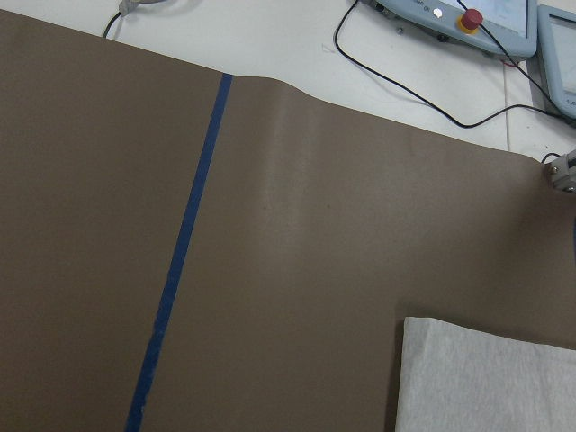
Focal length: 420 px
depth of the red button at column 464, row 19 - 62 centimeters
deeper of the spot at pixel column 66, row 35 and the spot at pixel column 454, row 108 - the spot at pixel column 454, row 108
camera range to the spot at pixel column 549, row 274 - 42 centimeters
sensor-to-spot at pixel column 73, row 195 distance - 34 centimeters
nearer of the spot at pixel column 94, row 262 and the spot at pixel column 436, row 278 - the spot at pixel column 94, row 262
the spot at pixel column 304, row 265 camera range - 37 centimeters
